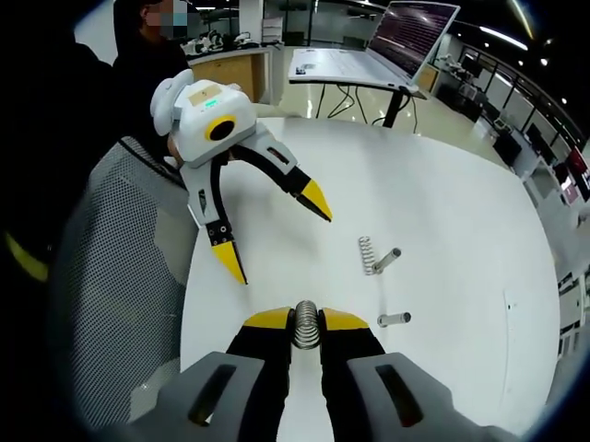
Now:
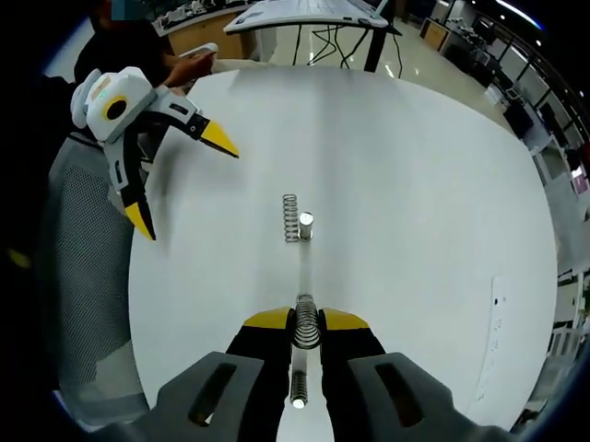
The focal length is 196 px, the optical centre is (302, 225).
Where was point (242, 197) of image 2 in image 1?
[321, 238]
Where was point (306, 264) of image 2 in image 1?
[382, 292]
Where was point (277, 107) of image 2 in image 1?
[332, 159]
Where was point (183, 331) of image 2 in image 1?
hidden
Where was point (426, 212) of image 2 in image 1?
[453, 244]
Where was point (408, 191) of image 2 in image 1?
[440, 230]
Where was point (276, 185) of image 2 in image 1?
[348, 229]
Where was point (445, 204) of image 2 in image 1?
[465, 237]
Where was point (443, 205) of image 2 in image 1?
[464, 238]
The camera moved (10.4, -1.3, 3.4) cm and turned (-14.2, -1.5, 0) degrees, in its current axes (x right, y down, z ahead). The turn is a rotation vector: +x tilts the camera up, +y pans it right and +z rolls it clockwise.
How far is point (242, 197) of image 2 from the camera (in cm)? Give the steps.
In image 1: (321, 238)
Lens distortion: small
Without the rotation = (321, 238) rotated by (14.2, 1.5, 0) degrees = (327, 189)
Parallax in x = 327 - 242 = 85 px
Pixels from centre = 327 - 302 = 25 px
Depth = (focal length * move right - pixels from centre * move ahead) / parallax = (196 * 10.4 - 25 * 3.4) / 85 = (2038.4 - 85) / 85 = 1953.4 / 85 = 23.0 cm
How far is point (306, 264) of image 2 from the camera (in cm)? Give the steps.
In image 1: (382, 292)
Lens distortion: too large to triangulate
Depth ~ 20.5 cm
